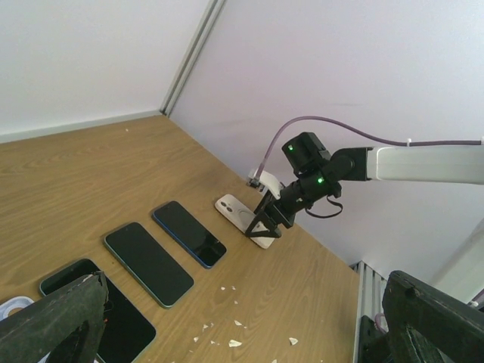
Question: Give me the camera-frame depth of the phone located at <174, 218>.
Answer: 21.8 inches

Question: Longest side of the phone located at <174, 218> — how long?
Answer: 5.8 inches

